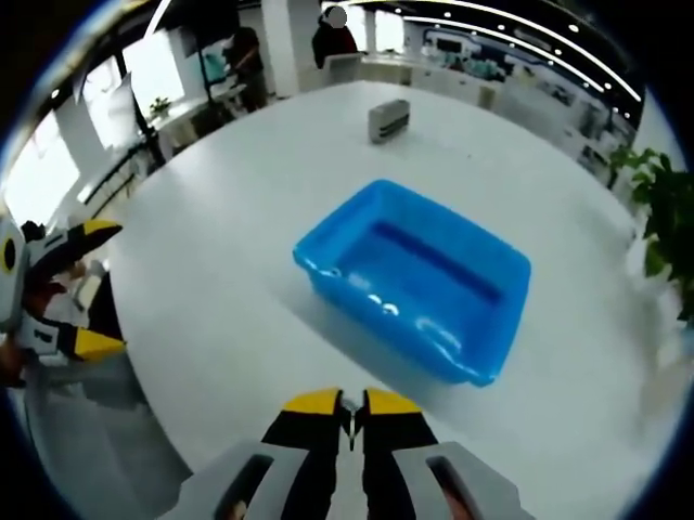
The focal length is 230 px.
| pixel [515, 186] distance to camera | 30.2 centimeters. |
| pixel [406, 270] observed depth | 21.7 centimeters. |
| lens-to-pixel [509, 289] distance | 17.9 centimeters. |
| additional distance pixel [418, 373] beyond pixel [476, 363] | 2.5 centimeters. |
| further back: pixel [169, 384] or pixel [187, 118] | Pixel [187, 118]. |
